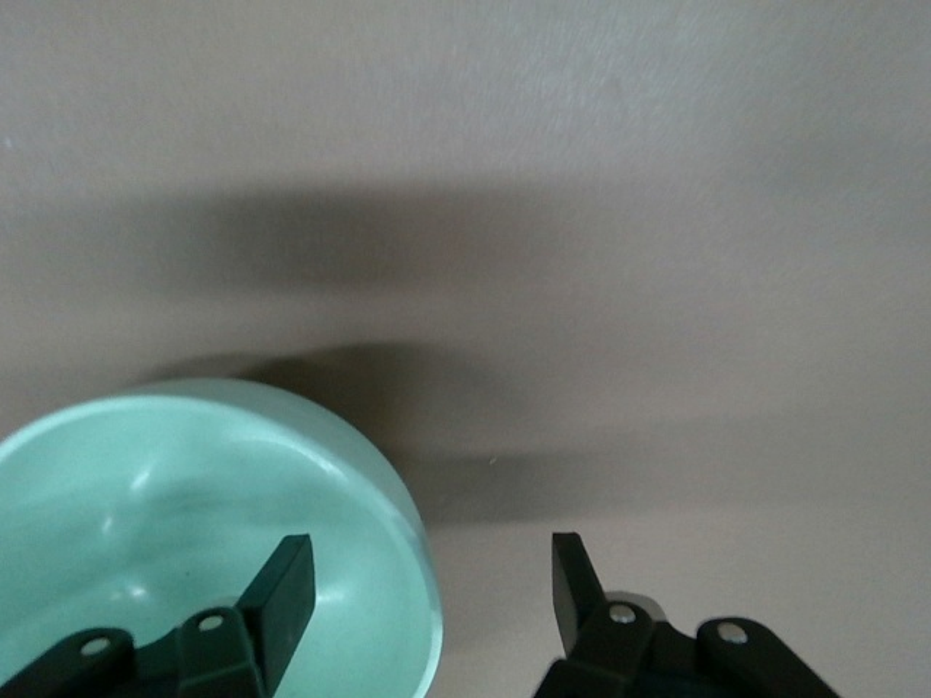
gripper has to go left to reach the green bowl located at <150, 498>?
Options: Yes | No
Yes
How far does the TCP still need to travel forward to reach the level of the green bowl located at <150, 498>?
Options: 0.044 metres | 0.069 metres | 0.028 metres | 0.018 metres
0.028 metres
